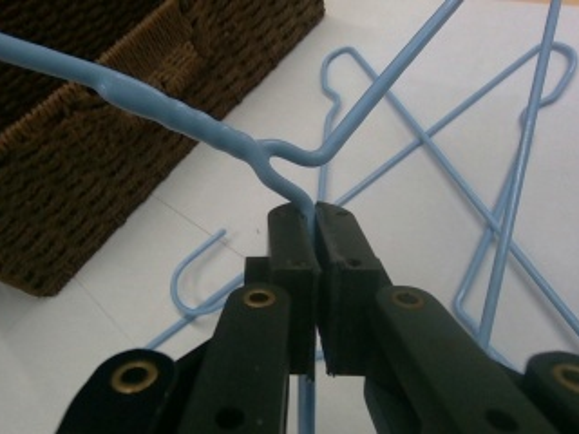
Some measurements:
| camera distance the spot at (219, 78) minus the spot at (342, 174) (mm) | 52 |
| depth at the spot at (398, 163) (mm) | 276 |
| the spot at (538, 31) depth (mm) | 301 |
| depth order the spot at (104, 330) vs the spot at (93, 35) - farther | spot at (93, 35) |
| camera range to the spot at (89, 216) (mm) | 300 |
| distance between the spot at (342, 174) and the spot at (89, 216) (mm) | 197 |
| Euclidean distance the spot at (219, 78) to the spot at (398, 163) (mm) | 170 |
